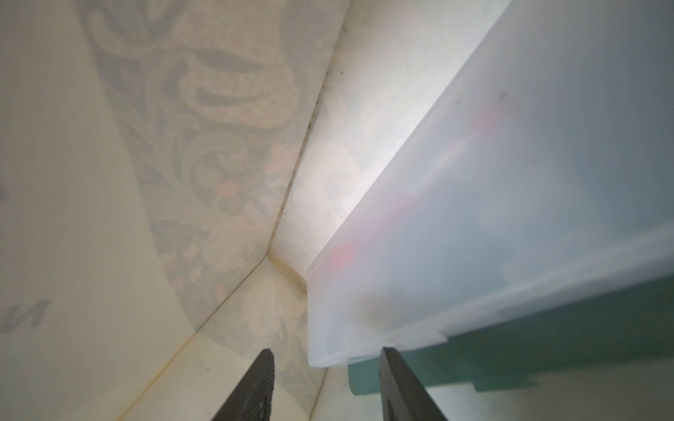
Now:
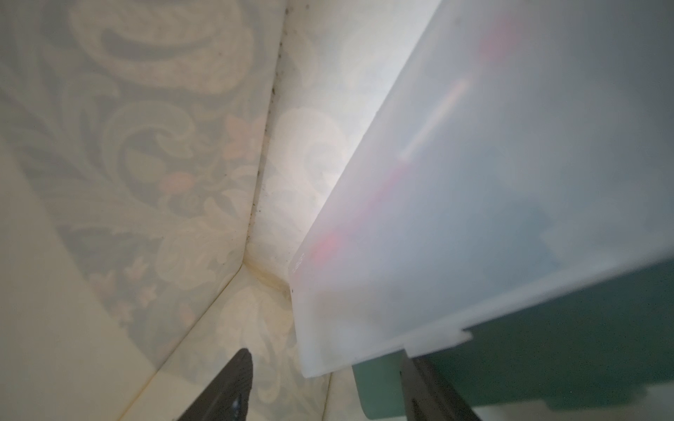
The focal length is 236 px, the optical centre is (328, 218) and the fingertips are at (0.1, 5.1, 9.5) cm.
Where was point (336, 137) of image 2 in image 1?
[352, 169]
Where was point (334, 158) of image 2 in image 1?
[348, 184]
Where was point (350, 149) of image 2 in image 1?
[364, 180]
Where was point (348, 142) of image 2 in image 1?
[361, 175]
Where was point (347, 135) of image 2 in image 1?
[362, 169]
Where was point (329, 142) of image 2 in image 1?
[346, 172]
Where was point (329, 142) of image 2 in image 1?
[346, 172]
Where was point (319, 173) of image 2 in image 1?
[336, 194]
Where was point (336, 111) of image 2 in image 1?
[354, 149]
